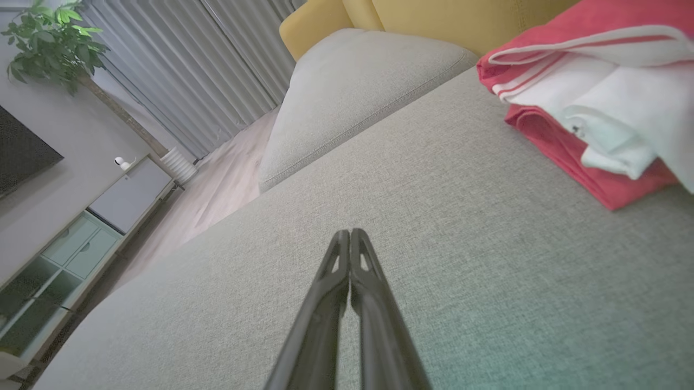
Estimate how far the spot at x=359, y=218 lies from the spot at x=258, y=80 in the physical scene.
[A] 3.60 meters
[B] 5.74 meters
A
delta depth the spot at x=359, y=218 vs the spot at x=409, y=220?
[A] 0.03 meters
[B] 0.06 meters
A
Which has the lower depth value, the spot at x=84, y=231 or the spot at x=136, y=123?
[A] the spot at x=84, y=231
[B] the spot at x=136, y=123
A
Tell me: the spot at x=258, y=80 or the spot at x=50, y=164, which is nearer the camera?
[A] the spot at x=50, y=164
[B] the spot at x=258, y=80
A
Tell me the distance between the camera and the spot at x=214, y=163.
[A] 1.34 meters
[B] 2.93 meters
B
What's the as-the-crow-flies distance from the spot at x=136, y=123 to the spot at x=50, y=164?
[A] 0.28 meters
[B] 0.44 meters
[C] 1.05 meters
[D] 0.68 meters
C
